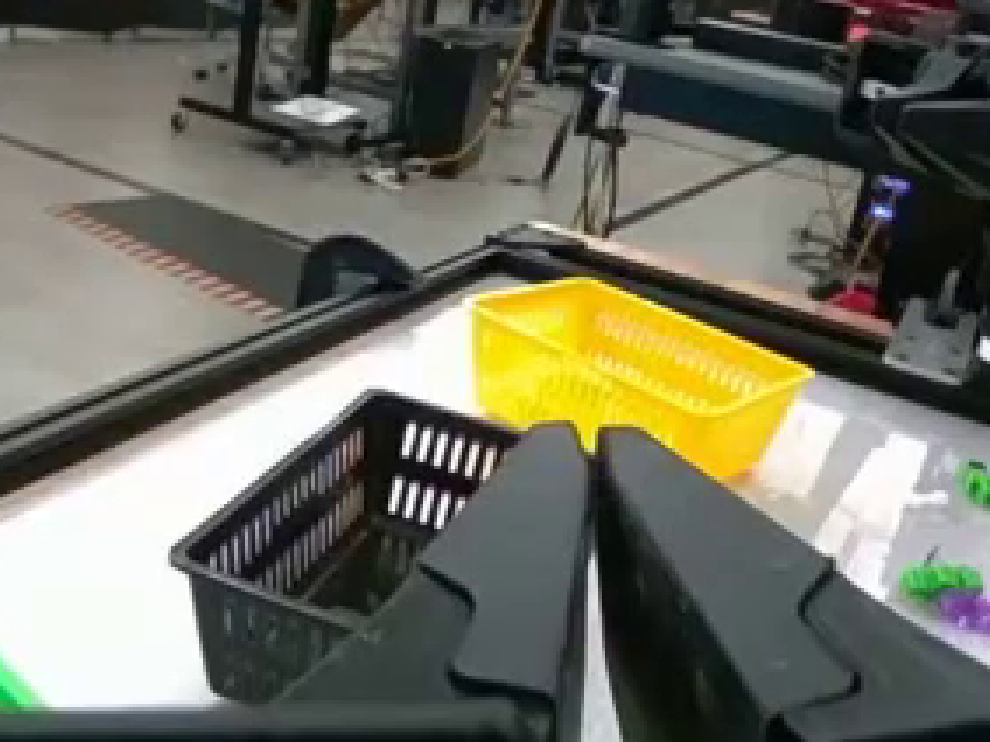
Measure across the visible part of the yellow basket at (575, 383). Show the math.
Real size: about 15.8 cm
Opposite edges: (473, 329), (782, 418)
Apparent size = sqrt((782 - 473)^2 + (418 - 329)^2) = 322 px
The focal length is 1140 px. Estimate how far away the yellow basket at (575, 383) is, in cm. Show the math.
Depth = focal length * real size / apparent size = 1140 * 15.8 / 322 = 55.9 cm
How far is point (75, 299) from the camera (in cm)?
287.1
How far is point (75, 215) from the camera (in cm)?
349.5
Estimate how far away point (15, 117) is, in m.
4.45
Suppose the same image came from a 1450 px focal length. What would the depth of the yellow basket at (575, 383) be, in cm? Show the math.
Depth = focal length * real size / apparent size = 1450 * 15.8 / 322 = 71.1 cm
